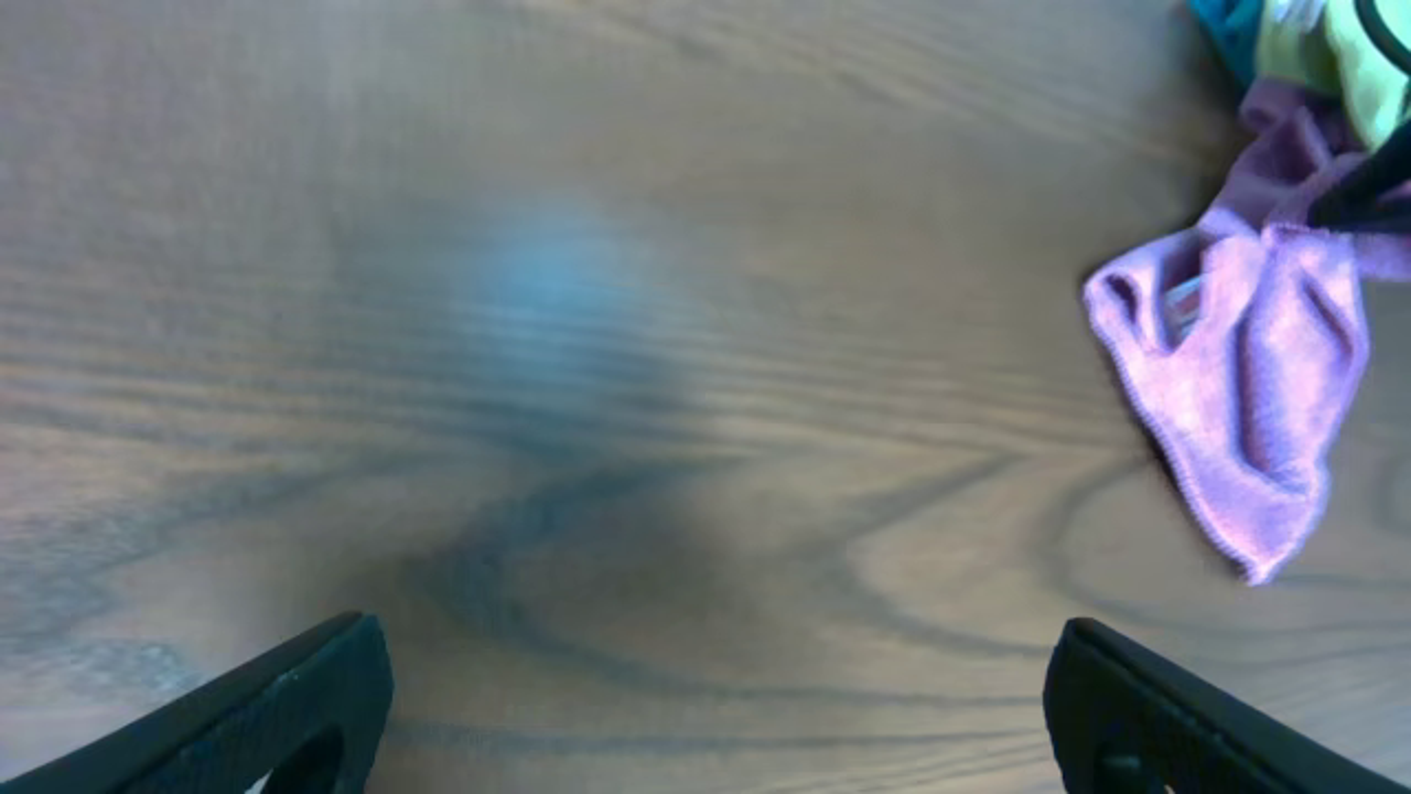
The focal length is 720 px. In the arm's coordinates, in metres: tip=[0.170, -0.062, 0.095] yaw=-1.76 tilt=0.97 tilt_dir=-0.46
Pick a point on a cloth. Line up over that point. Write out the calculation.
Cloth: pixel (1242, 382)
Spot straight below the gripper: (552, 699)
Offset right in the image: about 0.315 m
Offset up in the image: about 0.152 m
Image right, in the arm's axes = (cos(yaw), sin(yaw)) = (cos(-1.76), sin(-1.76)) = (-0.188, -0.982)
Image up, in the arm's axes = (-sin(yaw), cos(yaw)) = (0.982, -0.188)
Move = offset right * image right + offset up * image up = 0.315 * (-0.188, -0.982) + 0.152 * (0.982, -0.188) = (0.090, -0.338) m
Goal = tip + move = (0.170, -0.062) + (0.090, -0.338) = (0.260, -0.400) m
Distance to move = sqrt(0.090^2 + (-0.338)^2) = 0.350 m
Already lined up (within 0.02 m)? 0.350 >= 0.02, so no
